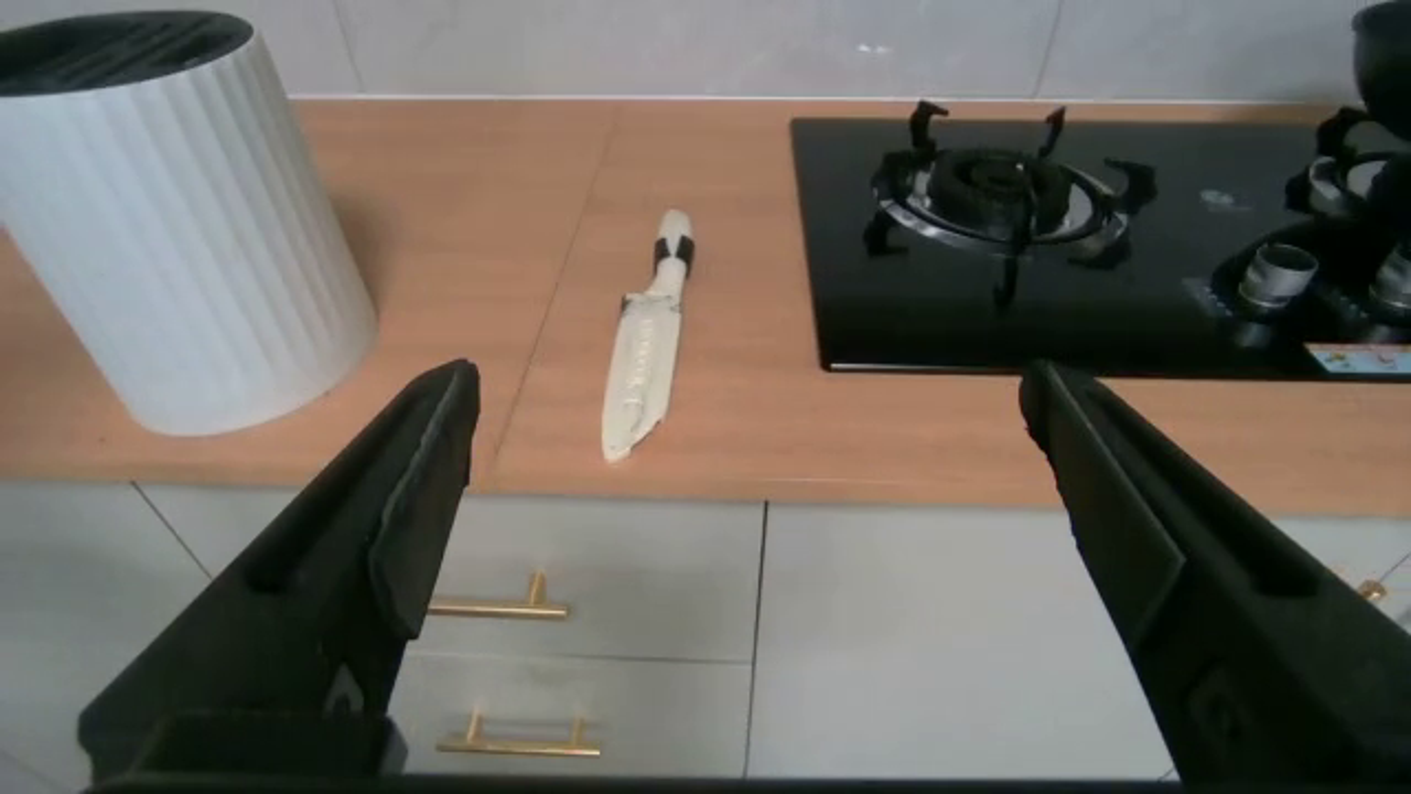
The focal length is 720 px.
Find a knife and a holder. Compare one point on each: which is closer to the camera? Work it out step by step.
Knife: at (644, 367), depth ~ 46.5 cm
Holder: at (177, 221), depth ~ 34.9 cm
Depths: 34.9 < 46.5
Closer: holder
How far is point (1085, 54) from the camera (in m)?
0.800
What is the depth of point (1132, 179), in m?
0.669
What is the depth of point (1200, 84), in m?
0.818
